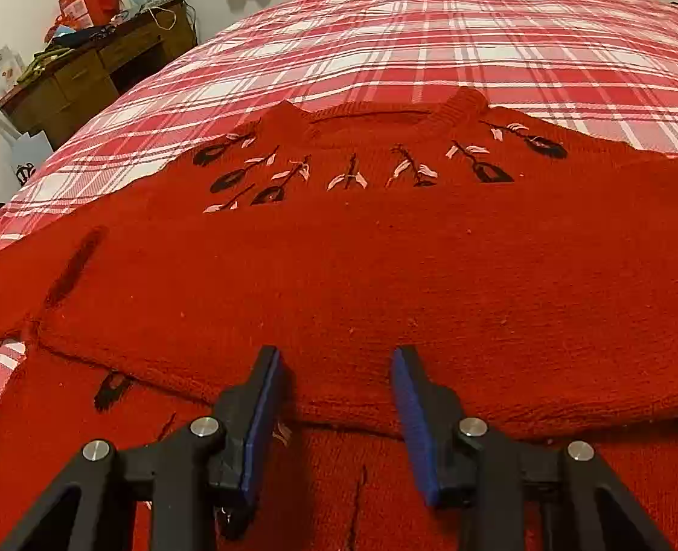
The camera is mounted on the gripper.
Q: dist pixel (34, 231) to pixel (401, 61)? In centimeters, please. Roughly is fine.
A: 41 cm
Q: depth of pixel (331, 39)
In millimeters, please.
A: 446 mm
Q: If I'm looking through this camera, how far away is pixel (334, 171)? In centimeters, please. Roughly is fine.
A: 21 cm
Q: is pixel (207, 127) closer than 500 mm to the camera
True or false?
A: true
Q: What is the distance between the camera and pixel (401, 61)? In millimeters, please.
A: 320 mm
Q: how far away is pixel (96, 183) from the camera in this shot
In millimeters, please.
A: 316 mm
